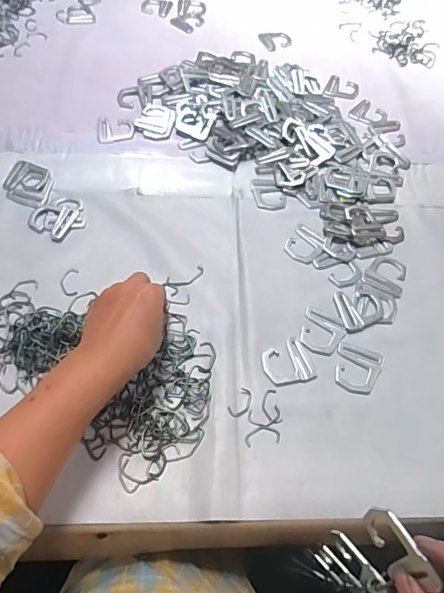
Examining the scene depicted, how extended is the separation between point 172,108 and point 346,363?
44.1 centimetres

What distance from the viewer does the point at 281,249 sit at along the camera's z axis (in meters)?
0.55

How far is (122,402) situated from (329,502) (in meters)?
0.21

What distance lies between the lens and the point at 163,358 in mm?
469

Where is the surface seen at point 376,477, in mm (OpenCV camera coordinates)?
(147, 172, 432)

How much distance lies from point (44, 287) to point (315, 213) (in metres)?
0.34

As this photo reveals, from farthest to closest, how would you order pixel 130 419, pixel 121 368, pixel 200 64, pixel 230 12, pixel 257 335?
pixel 230 12, pixel 200 64, pixel 257 335, pixel 130 419, pixel 121 368

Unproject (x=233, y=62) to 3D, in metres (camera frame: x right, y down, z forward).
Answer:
(0.019, -0.369, 0.717)

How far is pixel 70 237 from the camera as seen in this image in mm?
541

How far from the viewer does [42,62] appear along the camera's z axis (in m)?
0.70

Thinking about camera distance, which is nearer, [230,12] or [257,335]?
[257,335]

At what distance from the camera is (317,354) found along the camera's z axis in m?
0.48

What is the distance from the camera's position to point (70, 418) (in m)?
0.35

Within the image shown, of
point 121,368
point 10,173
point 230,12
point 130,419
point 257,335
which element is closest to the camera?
point 121,368

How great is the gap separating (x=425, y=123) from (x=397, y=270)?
0.921 ft

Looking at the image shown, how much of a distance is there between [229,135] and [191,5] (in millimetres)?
351

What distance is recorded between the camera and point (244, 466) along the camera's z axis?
419 mm

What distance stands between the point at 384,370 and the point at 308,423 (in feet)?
0.34

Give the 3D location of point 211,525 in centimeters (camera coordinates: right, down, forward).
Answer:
(-0.9, 19.9, 39.4)

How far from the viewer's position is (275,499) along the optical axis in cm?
40.4

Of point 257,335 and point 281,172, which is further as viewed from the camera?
point 281,172

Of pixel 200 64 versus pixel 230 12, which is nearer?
pixel 200 64

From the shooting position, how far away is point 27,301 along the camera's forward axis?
494 mm
